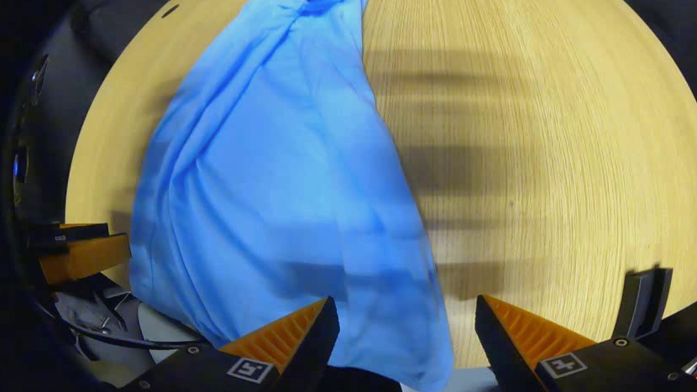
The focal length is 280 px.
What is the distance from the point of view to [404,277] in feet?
0.518

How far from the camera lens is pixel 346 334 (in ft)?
0.545

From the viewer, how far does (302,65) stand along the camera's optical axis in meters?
0.210

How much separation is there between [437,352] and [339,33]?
1.012ft

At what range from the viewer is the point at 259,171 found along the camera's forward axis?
199 millimetres

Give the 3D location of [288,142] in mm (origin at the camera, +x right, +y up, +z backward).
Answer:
(-47, 45, -198)

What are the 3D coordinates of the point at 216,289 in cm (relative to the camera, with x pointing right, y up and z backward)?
(-11.1, -8.4, -18.9)

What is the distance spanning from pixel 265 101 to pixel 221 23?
0.805 feet

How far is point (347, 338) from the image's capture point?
0.166 m

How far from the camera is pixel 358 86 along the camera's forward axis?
0.191 metres

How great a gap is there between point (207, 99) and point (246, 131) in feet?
0.220

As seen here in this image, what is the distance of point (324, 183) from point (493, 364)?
161 millimetres

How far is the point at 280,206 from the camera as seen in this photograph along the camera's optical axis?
0.623 ft

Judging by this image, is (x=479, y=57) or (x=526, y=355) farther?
(x=479, y=57)

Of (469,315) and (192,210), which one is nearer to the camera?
(469,315)

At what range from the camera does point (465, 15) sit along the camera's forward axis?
0.638 ft

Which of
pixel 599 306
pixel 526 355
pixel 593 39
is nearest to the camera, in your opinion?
pixel 526 355

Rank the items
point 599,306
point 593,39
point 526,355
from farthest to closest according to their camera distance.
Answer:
point 593,39, point 599,306, point 526,355

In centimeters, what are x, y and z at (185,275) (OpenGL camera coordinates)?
(-14.9, -7.9, -19.8)

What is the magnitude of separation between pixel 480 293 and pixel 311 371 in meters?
0.119

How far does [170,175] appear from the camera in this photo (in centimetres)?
21.3

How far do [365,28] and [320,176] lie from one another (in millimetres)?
176

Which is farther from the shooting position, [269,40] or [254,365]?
[269,40]
